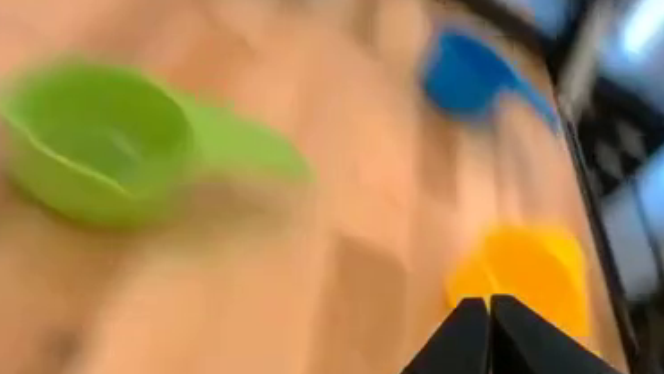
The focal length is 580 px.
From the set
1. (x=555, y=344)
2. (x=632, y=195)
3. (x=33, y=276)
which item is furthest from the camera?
(x=632, y=195)

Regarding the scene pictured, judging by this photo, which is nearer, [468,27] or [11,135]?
[11,135]

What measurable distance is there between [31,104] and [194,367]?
0.13 metres

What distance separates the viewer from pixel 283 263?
1.001ft

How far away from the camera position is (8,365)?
0.22 meters

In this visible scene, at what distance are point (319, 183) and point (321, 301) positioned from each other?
0.284 feet

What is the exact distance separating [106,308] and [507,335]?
203 mm

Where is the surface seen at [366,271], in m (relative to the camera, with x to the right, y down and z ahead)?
(0.020, 0.048, 0.327)

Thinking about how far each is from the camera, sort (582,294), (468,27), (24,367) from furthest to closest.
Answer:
(468,27)
(582,294)
(24,367)

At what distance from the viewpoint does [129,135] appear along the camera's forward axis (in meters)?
0.30

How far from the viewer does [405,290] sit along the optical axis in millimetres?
330

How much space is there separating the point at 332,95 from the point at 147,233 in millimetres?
193

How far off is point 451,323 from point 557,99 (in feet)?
2.06

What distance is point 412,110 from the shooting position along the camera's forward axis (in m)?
0.47

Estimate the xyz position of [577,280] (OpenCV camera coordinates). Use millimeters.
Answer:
(143, 54, 317)

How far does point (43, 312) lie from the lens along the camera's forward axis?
0.24 meters

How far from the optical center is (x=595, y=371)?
0.220 feet

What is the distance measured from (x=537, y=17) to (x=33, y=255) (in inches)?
25.17

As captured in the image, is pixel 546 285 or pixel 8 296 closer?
pixel 8 296

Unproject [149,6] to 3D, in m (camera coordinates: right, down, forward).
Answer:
(-0.113, -0.115, 0.402)

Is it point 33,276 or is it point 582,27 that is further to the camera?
point 582,27

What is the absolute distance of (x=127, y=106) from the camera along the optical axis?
29.5 centimetres

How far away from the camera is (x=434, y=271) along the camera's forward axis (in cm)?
35.3
